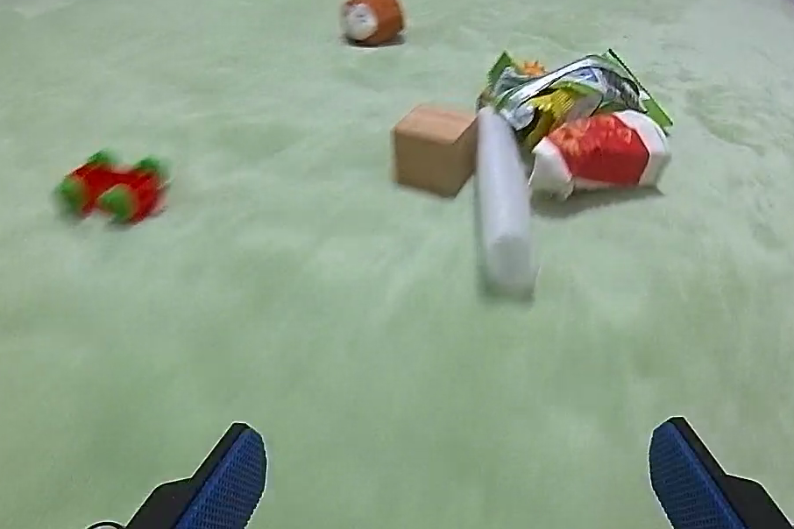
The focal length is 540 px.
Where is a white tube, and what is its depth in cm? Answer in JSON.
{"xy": [502, 205], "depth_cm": 22.1}
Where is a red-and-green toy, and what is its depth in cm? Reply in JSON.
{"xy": [112, 187], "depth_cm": 23.3}
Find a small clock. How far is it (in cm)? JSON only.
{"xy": [372, 17], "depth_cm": 40.4}
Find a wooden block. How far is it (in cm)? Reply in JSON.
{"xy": [432, 148], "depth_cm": 26.0}
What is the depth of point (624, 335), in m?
0.219
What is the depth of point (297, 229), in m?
0.243
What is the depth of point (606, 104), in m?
0.295
